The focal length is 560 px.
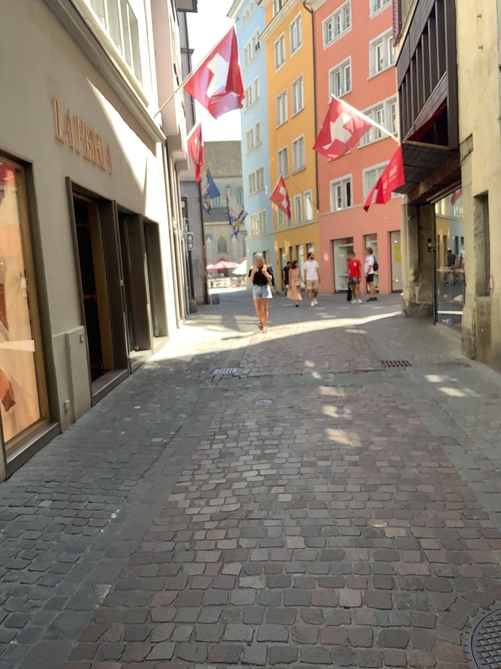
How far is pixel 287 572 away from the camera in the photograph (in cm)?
249

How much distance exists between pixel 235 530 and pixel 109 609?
80 centimetres

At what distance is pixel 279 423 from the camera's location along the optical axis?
16.0 ft

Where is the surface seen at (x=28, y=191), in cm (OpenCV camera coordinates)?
(-187, -119, 472)

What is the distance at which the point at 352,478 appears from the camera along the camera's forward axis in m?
3.54

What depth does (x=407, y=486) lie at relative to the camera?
11.1 feet

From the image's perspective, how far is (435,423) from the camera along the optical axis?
4613mm

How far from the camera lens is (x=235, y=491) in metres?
3.45

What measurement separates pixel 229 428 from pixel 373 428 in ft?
3.96

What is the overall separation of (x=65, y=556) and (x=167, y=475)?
1.10m

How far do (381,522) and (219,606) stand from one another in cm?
105

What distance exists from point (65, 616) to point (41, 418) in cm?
285

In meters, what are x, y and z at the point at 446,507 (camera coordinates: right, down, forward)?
(1.07, 0.96, 3.09)

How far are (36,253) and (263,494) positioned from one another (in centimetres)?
289

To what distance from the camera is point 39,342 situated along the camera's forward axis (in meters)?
4.78

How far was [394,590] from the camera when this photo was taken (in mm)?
2311

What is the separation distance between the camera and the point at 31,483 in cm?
369

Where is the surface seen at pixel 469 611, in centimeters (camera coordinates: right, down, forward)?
(85, 108, 218)
